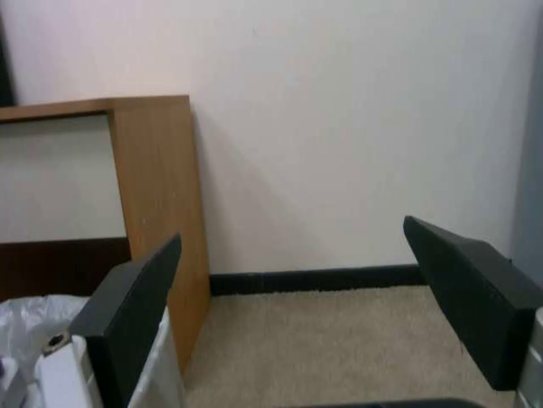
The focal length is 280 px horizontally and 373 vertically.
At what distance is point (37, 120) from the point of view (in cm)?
40.4

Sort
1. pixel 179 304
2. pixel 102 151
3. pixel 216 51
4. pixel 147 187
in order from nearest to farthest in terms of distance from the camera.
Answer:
pixel 102 151
pixel 147 187
pixel 179 304
pixel 216 51

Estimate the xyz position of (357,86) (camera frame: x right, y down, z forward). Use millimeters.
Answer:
(209, -218, 682)

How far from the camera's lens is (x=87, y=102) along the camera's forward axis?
380 millimetres

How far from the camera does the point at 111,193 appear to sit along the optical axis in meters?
0.43

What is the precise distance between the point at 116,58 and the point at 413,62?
2.441ft

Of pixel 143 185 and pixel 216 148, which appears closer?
pixel 143 185

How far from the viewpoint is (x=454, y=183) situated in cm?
71.8

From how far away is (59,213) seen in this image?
44.3cm

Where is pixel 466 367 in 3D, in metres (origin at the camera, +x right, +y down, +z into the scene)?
(0.404, 0.255, 0.569)

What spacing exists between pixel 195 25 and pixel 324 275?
604 mm

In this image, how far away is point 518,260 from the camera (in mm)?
715

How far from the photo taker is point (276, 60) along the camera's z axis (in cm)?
68.0

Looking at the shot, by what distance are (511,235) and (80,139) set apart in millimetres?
1001

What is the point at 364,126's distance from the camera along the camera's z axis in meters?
0.70

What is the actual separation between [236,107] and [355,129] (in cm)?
30.8

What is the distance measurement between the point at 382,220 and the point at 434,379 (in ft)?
1.02

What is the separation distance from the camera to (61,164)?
42.3 centimetres

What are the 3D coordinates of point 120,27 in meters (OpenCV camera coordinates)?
(-0.383, -0.333, 0.687)

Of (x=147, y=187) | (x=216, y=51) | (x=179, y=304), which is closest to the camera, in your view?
(x=147, y=187)

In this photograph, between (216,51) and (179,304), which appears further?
(216,51)

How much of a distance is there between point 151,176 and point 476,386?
0.69 metres

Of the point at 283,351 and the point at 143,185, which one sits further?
the point at 283,351
